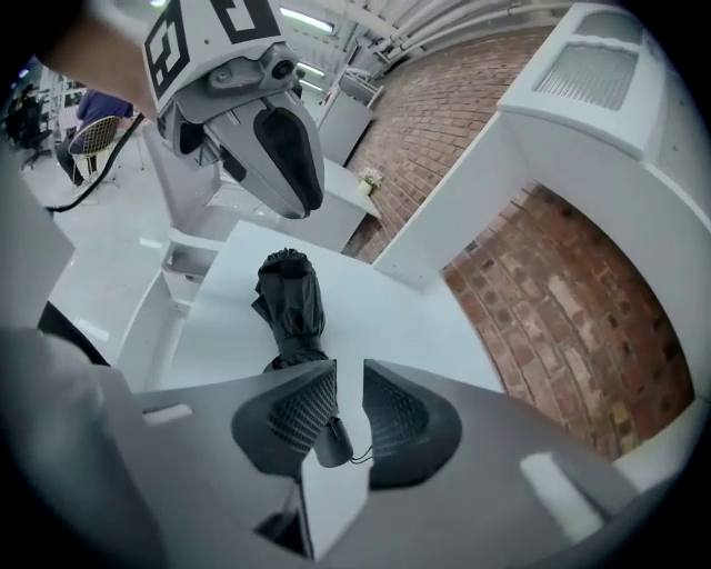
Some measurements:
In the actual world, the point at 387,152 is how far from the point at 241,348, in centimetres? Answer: ~161.3 centimetres
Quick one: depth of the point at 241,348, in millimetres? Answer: ~199 millimetres
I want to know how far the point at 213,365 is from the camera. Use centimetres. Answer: ~16.6 centimetres
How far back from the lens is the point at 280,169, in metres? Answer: ~0.114 metres
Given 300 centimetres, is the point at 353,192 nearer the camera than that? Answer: yes
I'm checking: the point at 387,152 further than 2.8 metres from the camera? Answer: no
